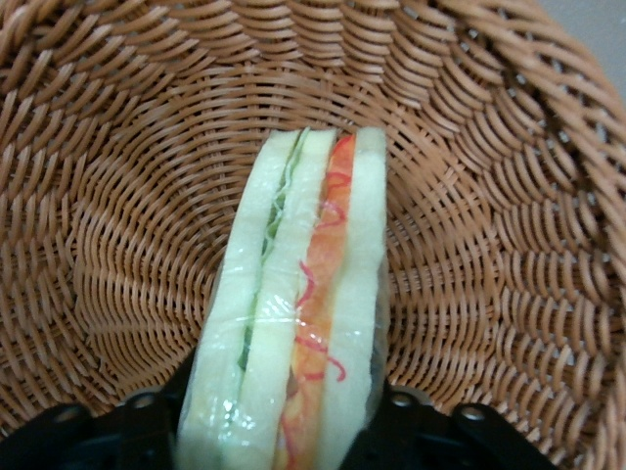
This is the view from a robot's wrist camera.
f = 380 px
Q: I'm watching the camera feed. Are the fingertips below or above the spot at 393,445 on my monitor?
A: The fingertips appear above the spot at 393,445 in the image.
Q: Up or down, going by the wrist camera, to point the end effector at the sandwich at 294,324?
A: Up in the wrist-cam view.
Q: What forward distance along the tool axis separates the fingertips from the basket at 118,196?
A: Approx. 3.2 cm.
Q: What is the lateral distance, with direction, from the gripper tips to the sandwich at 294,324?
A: From here, 0.6 cm to the right.
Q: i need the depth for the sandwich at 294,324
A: Close to 10.5 cm.
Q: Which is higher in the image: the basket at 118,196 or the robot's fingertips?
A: In the image, the basket at 118,196 appears higher than the robot's fingertips.
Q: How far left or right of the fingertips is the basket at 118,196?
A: Roughly 8.3 cm to the left.
